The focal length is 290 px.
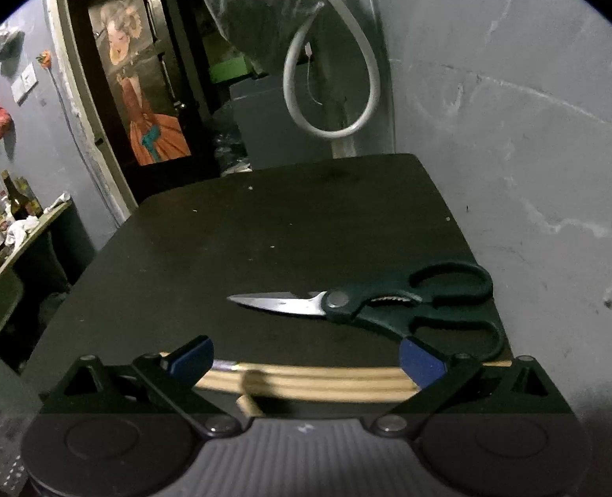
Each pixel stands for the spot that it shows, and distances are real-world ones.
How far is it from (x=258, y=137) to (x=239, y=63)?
0.906m

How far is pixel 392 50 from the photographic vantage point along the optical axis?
40.8 centimetres

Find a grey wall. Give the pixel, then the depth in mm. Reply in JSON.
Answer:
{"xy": [519, 152], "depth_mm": 125}

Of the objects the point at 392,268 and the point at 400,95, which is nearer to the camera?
the point at 392,268

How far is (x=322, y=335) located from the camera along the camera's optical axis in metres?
0.185

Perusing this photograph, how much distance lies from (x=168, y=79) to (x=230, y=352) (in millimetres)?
1614

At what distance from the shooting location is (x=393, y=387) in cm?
13.7

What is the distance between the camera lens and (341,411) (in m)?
0.141

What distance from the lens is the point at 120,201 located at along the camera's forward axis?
83.6 centimetres

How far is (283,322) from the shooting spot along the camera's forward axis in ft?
0.661

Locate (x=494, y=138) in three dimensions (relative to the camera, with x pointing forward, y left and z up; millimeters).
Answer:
(153, -123, 75)

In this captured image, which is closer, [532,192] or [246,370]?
[532,192]

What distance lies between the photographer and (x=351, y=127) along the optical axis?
56.6 cm

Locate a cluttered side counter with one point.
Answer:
(23, 231)

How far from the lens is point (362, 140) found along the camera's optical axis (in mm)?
637

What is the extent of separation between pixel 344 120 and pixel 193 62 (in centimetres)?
137.5

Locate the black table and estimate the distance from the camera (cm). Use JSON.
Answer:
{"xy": [263, 231], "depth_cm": 30.3}

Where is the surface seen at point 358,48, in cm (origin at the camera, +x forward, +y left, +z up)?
(46.0, -10.0, 38.9)

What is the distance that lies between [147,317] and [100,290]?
0.391 feet

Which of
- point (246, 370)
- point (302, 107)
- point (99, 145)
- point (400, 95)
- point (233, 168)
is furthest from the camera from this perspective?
point (233, 168)
